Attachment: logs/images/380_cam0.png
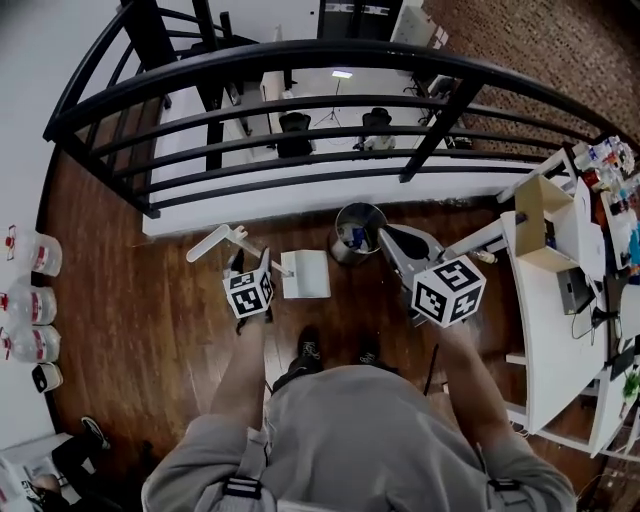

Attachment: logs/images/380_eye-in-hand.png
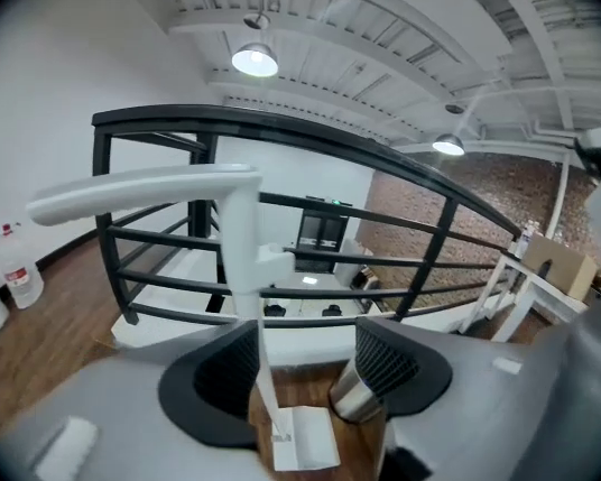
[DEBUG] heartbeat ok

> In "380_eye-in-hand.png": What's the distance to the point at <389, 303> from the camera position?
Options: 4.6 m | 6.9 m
4.6 m
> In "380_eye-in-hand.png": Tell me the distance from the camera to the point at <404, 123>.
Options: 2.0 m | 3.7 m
3.7 m
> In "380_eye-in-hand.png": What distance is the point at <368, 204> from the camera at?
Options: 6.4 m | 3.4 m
6.4 m
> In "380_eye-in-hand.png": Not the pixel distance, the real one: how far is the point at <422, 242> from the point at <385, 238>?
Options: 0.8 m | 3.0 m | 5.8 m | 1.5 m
1.5 m
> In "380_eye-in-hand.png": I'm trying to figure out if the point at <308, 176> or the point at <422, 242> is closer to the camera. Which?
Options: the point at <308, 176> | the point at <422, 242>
the point at <422, 242>
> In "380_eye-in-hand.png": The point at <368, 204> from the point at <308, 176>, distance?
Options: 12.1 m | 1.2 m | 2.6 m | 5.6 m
2.6 m
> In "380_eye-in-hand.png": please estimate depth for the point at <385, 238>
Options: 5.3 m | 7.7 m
5.3 m
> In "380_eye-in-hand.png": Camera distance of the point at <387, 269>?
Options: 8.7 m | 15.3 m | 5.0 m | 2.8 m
5.0 m
